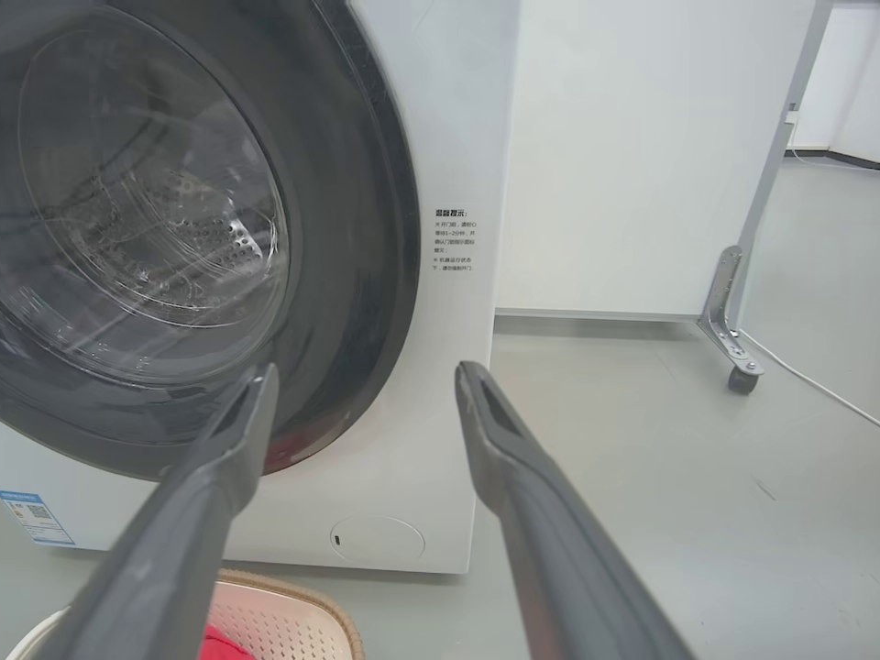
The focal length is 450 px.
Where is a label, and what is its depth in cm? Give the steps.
Position in the image: (453, 244)
Endpoints: (452, 273), (456, 209)
Size in the image = sqrt((456 - 452)**2 + (273 - 209)**2) = 64 px
Actual size ~ 4.6 cm
Depth = focal length * actual size / size in the image = 450 * 4.6 / 64 = 32.3 cm
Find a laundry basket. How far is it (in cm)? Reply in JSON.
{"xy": [278, 617], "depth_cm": 43.2}
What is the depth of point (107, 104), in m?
0.328
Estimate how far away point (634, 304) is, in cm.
94.7
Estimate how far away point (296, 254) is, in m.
0.331
